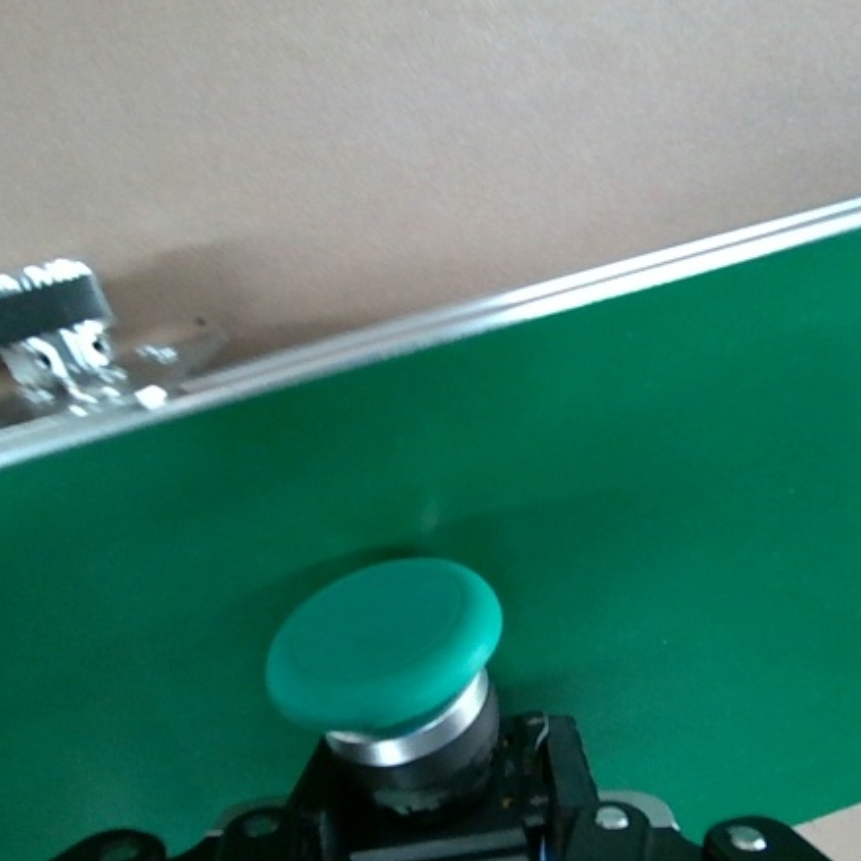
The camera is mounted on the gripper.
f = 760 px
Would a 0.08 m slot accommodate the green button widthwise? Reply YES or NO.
YES.
